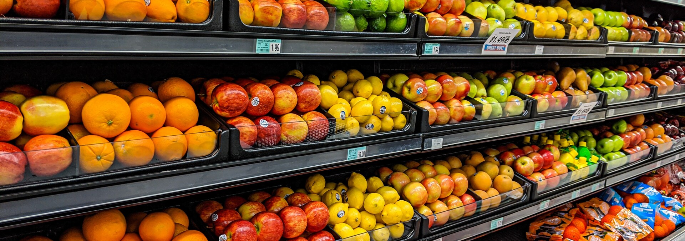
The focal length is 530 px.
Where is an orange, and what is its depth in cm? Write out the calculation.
Position in the image: (106, 115)
Opposite edges: (81, 114), (130, 116)
Apparent span = √((130 − 81)² + (116 − 114)²) = 49 px
Real span ≈ 8.0 cm
Distance from the camera = focal length × real span ÷ apparent span = 530 × 8.0 ÷ 49 = 86.5 cm
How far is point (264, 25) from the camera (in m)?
0.969
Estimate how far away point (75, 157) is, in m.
0.793
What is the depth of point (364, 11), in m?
1.098
